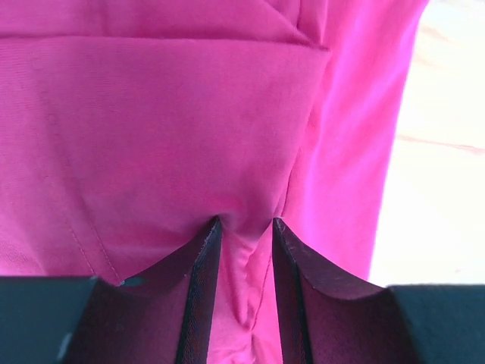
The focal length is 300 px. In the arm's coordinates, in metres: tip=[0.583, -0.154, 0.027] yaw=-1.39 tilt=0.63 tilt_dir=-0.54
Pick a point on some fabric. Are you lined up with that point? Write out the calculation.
Fabric: at (157, 117)
Where the gripper would land if it went straight down: (245, 224)
Gap right in the picture ≈ -0.036 m
Gap up in the picture ≈ 0.055 m
Picture right, in the arm's axes = (cos(yaw), sin(yaw)) = (cos(-1.39), sin(-1.39)) = (0.180, -0.984)
Picture up, in the arm's axes = (-sin(yaw), cos(yaw)) = (0.984, 0.180)
Move = gap right × picture right + gap up × picture up = -0.036 × (0.180, -0.984) + 0.055 × (0.984, 0.180) = (0.048, 0.045) m
Target = tip + move = (0.583, -0.154) + (0.048, 0.045) = (0.631, -0.109) m
Distance to move = √(0.048² + 0.045²) = 0.066 m
Lined up (within 0.02 m)? 0.066 ≥ 0.02, so no
